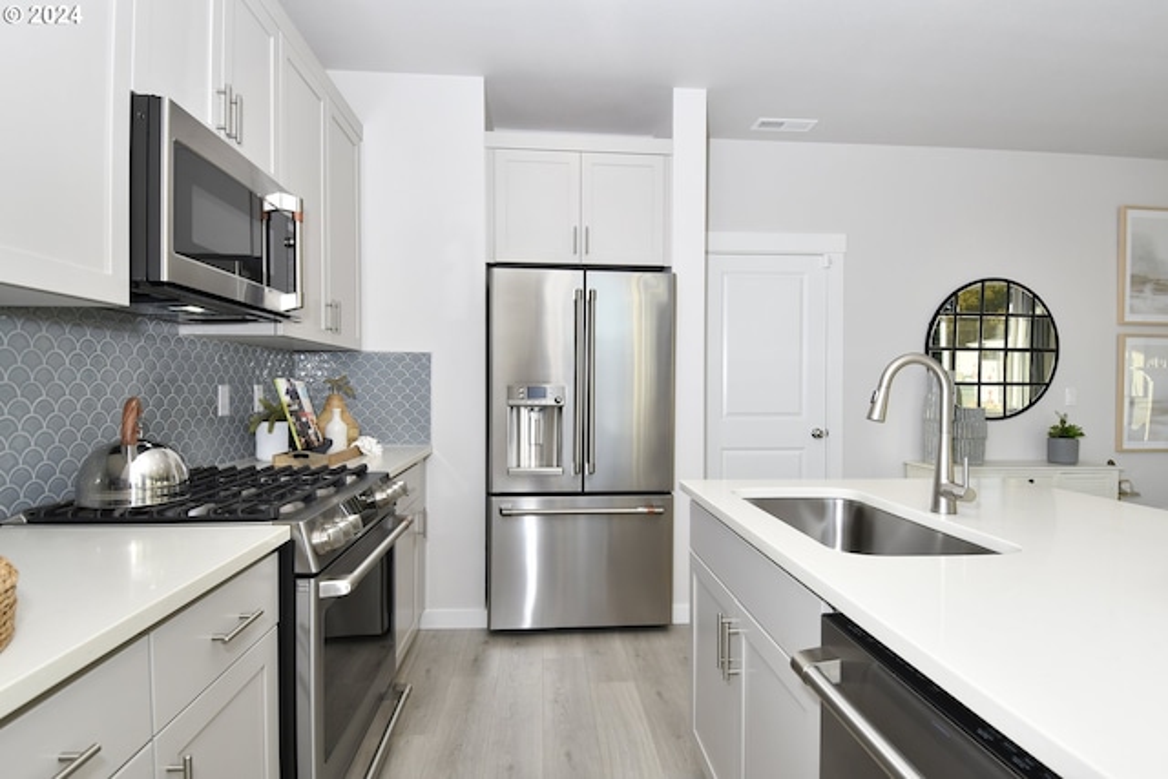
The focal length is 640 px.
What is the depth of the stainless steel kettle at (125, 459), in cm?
153.4
